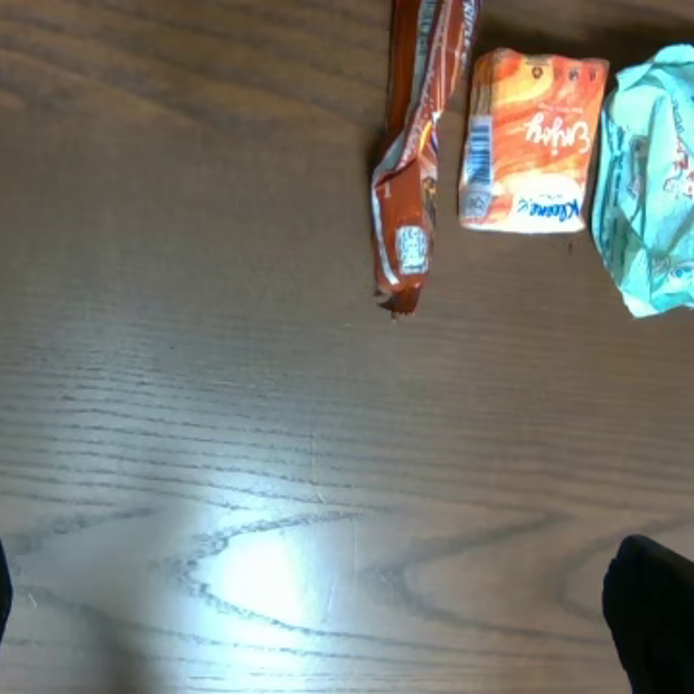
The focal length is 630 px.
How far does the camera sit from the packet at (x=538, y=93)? The packet at (x=538, y=93) appears at a camera distance of 257 millimetres.
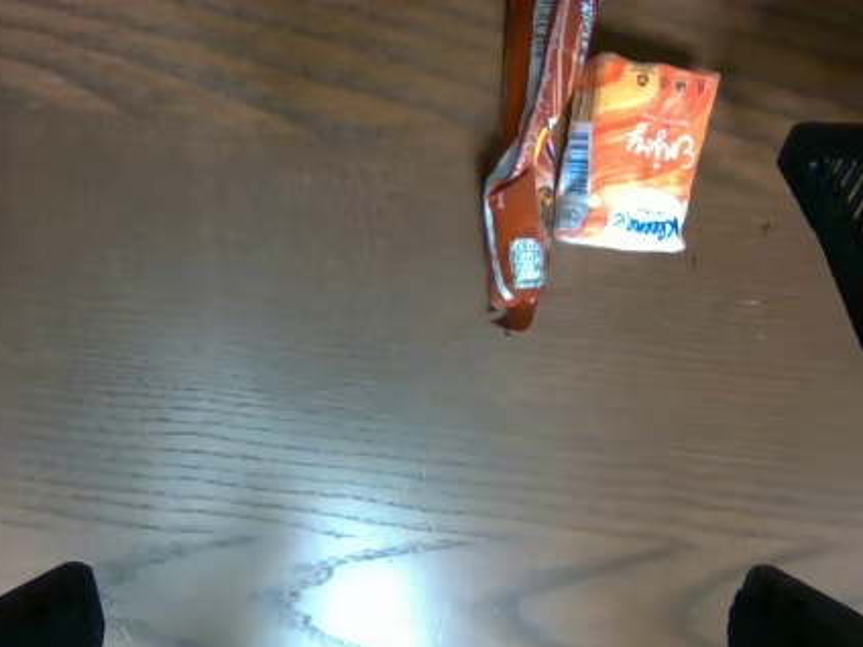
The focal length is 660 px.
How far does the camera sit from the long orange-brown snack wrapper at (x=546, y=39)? The long orange-brown snack wrapper at (x=546, y=39) appears at a camera distance of 246 millimetres.
